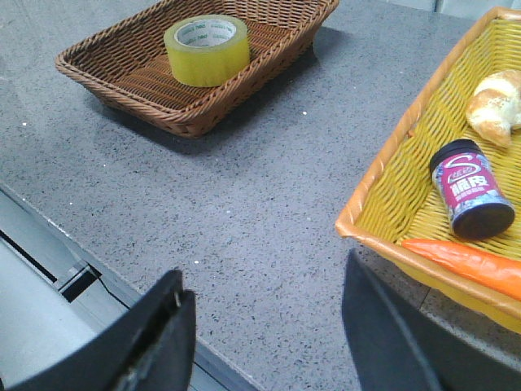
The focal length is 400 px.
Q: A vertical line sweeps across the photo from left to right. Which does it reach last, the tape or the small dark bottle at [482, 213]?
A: the small dark bottle
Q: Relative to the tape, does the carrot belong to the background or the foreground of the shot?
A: the foreground
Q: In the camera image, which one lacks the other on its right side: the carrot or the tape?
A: the carrot
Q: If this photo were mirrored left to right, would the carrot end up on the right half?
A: no
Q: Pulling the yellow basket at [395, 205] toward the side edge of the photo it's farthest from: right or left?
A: left
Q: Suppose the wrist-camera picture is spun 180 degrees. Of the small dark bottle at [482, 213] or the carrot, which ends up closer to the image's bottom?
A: the small dark bottle
